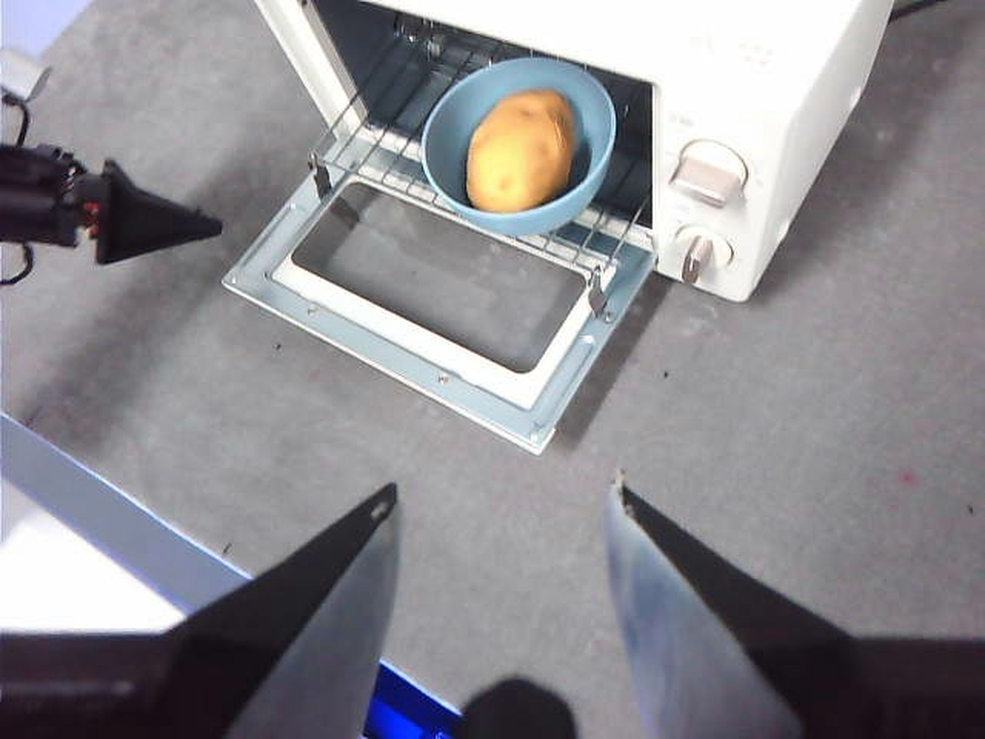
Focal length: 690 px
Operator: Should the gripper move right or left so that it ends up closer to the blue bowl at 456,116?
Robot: Left.
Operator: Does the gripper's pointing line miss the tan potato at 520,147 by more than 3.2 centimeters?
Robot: Yes.
